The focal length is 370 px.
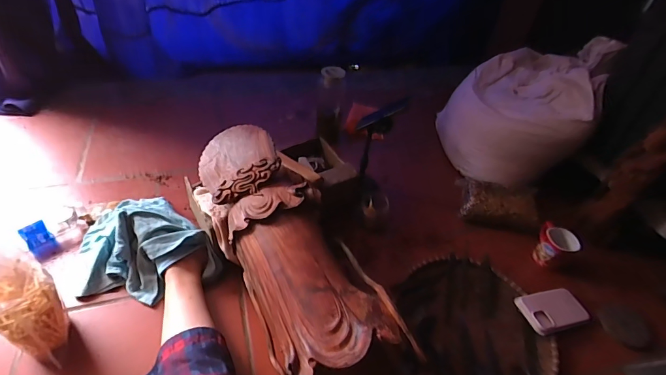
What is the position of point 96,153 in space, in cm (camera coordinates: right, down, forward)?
(-71.4, -10.3, 111.8)

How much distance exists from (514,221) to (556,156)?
0.221 metres

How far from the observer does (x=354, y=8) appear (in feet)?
6.054

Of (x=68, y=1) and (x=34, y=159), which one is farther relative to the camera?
(x=68, y=1)

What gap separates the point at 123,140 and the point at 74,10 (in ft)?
2.199

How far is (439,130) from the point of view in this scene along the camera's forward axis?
50.96 inches

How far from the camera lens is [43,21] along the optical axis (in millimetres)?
1356

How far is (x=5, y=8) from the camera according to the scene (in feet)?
3.936

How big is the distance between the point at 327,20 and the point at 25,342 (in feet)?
5.574

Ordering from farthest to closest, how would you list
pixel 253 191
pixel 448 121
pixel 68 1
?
pixel 68 1 → pixel 448 121 → pixel 253 191

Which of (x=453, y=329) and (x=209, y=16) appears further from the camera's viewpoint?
(x=209, y=16)

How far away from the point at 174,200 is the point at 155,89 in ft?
2.265

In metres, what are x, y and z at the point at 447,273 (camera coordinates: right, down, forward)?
(0.266, 0.200, 0.862)

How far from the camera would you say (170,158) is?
1122mm

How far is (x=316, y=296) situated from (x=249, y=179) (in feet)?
0.911

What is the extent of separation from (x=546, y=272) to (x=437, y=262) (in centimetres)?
27.9

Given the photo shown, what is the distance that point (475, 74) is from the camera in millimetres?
1266

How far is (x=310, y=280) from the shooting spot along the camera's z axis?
0.621 metres

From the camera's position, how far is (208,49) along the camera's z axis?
1.670 meters

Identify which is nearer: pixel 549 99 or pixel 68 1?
pixel 549 99

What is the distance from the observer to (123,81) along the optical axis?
1474 mm

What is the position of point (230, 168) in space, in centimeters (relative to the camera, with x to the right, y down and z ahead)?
(-21.5, -4.0, 77.9)

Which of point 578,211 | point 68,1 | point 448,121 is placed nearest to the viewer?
point 578,211
